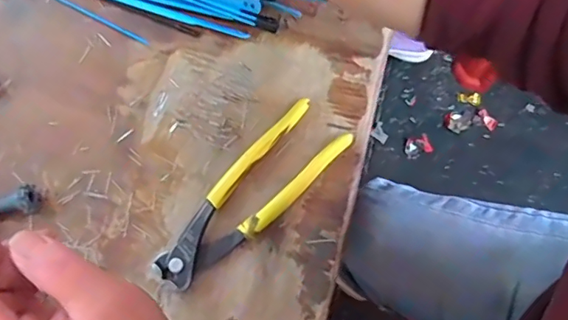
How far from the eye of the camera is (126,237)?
365mm

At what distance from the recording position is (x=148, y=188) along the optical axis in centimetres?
37.5

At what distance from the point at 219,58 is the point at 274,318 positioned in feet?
0.675

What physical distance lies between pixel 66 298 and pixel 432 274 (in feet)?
1.134

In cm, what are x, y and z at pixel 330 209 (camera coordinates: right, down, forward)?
(3.3, 3.5, 35.8)

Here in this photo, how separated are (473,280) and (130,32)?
377 millimetres

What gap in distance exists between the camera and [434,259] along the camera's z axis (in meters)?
0.476

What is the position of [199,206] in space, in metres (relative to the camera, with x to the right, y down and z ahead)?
(-0.062, 0.034, 0.367)

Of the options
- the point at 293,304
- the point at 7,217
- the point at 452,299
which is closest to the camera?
the point at 293,304

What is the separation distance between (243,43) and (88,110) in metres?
0.135

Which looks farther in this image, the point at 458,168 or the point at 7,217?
the point at 458,168

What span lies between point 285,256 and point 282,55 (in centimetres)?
15.9

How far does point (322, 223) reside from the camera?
0.357 m

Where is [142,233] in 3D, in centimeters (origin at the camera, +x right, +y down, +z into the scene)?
(-10.3, 5.3, 36.5)

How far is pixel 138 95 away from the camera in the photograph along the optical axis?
40.2 cm

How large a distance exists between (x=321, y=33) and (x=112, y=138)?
0.185m

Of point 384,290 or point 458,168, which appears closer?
point 384,290

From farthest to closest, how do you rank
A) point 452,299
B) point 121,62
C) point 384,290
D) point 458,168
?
point 458,168 → point 384,290 → point 452,299 → point 121,62

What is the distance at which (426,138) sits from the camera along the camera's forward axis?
3.924ft

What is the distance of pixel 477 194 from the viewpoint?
117.1 cm

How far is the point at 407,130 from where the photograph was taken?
1207 mm

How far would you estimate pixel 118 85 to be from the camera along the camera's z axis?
16.06 inches

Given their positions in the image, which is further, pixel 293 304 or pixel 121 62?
pixel 121 62
